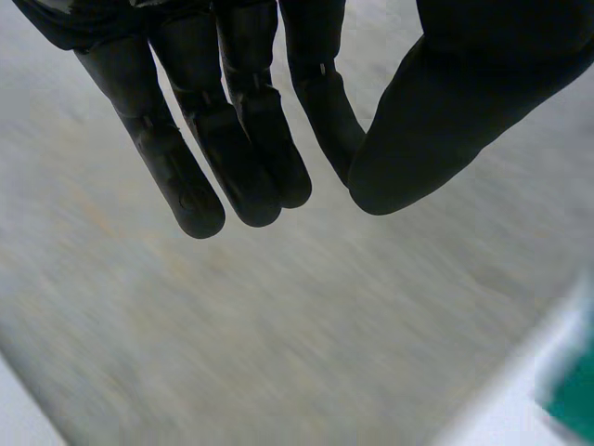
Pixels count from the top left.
Give the depth of the towel near (575, 400) relative to the camera.
Looks like 39.1cm.
Compute the depth of point (552, 113) in camera coordinates.
About 60.0cm from the camera.
Report the depth value at point (111, 198).
Roughly 56.0cm from the viewpoint.
Could you estimate how far point (5, 326) is from the camera?
That's 52.5cm.
Say the depth of point (53, 70).
It's about 59.3cm away.
